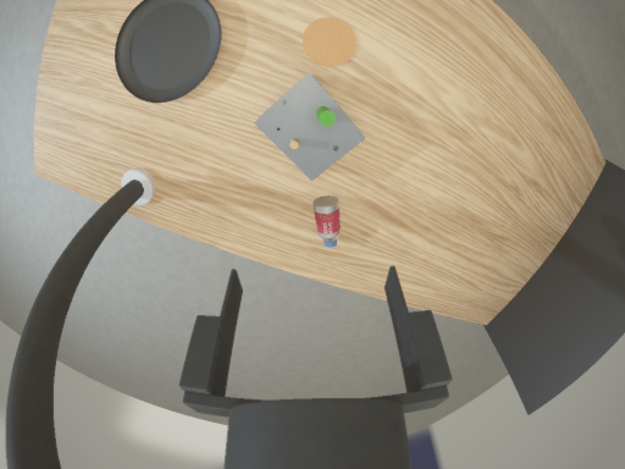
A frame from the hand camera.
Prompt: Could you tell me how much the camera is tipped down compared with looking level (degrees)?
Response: 57

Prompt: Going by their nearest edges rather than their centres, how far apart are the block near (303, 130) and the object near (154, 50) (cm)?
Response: 13.2

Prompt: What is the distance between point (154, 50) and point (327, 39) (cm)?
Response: 34.0

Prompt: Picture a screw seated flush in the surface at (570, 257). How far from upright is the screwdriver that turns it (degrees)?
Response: 90

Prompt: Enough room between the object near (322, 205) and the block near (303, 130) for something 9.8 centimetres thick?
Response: Nope

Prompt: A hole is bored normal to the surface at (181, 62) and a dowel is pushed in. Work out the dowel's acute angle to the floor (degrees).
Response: 90

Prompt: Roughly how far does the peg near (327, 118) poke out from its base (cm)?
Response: 6.8

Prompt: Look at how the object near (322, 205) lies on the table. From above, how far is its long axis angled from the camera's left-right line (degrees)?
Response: 82

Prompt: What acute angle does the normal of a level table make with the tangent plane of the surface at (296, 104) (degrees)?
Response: 90

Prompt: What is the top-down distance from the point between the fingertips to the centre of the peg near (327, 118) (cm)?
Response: 6.1

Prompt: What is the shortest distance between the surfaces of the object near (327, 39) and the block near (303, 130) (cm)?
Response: 2.7

